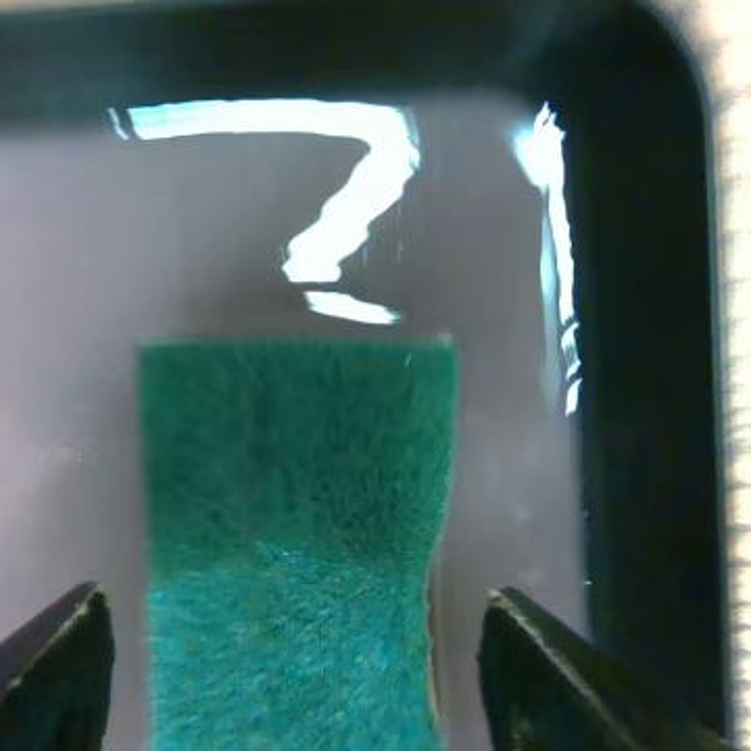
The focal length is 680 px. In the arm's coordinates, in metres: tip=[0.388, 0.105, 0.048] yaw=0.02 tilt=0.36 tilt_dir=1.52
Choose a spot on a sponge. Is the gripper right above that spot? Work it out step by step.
Sponge: pixel (297, 428)
Where the gripper would land: (290, 565)
Offset right in the image ≈ 0.001 m
Offset up in the image ≈ 0.024 m
Image right, in the arm's axes = (cos(yaw), sin(yaw)) = (cos(0.02), sin(0.02)) = (1.000, 0.020)
Image up, in the arm's axes = (-sin(yaw), cos(yaw)) = (-0.020, 1.000)
Move = offset right × image right + offset up × image up = 0.001 × (1.000, 0.020) + 0.024 × (-0.020, 1.000) = (0.001, 0.024) m
Goal = tip + move = (0.388, 0.105) + (0.001, 0.024) = (0.389, 0.129) m
Distance to move = √(0.001² + 0.024²) = 0.024 m
Lined up (within 0.02 m)? 0.024 ≥ 0.02, so no
